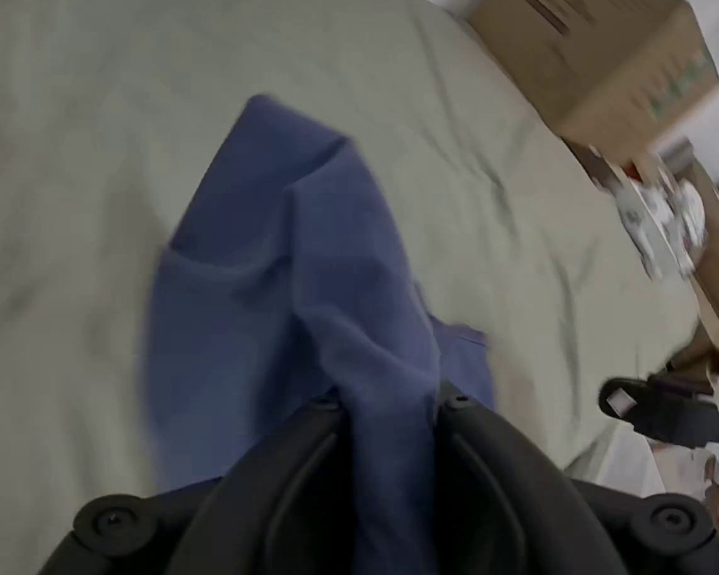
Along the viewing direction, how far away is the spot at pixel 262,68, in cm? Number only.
39
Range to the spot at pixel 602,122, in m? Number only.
0.71
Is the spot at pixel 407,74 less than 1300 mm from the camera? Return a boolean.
True
